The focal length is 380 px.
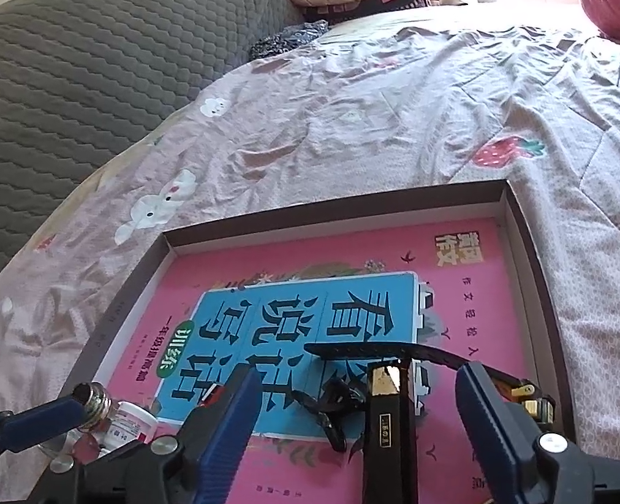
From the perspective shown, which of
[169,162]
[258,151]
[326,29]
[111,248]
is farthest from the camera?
[326,29]

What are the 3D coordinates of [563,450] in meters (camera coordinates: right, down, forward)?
(0.054, 0.044, 0.060)

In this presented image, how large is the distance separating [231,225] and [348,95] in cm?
33.7

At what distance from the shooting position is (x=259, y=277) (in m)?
0.283

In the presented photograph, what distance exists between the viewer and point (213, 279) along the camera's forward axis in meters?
0.303

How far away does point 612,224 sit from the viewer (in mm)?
204

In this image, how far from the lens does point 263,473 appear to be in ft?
0.531

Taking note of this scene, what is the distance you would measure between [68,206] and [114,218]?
28.5 centimetres

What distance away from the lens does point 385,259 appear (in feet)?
0.823

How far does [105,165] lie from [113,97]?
19.5 cm

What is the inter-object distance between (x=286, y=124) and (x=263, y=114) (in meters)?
0.094

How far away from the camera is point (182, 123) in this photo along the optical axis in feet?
2.231

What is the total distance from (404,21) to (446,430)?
4.503 ft

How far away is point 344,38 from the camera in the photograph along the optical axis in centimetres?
109.5

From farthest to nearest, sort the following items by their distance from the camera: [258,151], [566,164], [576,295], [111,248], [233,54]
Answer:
[233,54] → [258,151] → [111,248] → [566,164] → [576,295]

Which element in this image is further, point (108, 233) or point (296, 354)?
point (108, 233)

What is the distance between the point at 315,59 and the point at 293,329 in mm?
772

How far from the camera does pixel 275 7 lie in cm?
142.8

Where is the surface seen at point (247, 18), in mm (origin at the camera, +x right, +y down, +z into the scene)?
(-277, -920, 1273)

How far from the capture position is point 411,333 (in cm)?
19.8

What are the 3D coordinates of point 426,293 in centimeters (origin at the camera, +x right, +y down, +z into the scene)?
(6.9, 2.4, 21.6)

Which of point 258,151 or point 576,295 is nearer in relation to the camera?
point 576,295
